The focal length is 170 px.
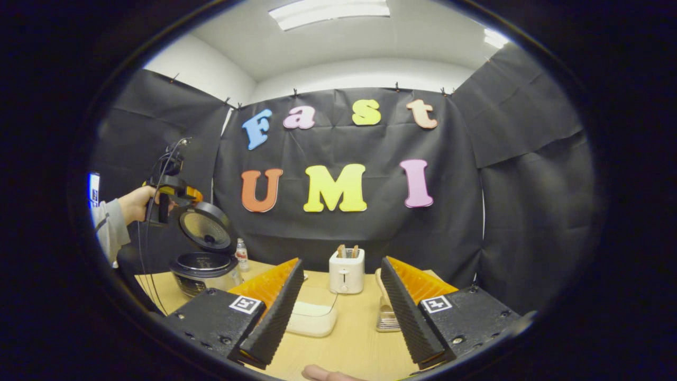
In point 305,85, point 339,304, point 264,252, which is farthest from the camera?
point 305,85

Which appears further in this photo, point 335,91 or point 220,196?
point 335,91

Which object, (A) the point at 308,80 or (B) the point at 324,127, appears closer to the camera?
(B) the point at 324,127

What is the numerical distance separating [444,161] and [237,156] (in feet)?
4.49

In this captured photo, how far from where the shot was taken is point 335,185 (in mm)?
983

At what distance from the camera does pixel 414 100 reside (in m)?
1.01

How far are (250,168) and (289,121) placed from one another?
45.9 centimetres

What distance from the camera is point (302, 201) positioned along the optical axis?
3.211 ft

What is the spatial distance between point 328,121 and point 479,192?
1127 mm

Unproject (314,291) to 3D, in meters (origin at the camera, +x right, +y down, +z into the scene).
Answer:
(-0.097, 0.425, 0.541)

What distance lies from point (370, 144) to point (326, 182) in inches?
15.17

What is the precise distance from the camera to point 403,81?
3.867 feet

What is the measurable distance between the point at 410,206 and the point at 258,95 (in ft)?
6.21

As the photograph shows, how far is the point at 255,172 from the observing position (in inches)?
39.35

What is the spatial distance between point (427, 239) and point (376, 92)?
122.3cm

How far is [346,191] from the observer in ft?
3.17

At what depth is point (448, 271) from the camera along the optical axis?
74.8cm

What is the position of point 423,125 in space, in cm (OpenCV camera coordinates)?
(55.9, -52.1, 95.4)

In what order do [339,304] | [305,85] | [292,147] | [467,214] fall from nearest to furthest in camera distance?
[339,304] < [467,214] < [292,147] < [305,85]

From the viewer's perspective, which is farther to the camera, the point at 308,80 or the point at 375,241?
the point at 308,80

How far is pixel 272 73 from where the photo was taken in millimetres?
1503

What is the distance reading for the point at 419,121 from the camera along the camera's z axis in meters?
0.96

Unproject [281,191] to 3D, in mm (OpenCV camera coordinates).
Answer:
(-354, -16, 987)
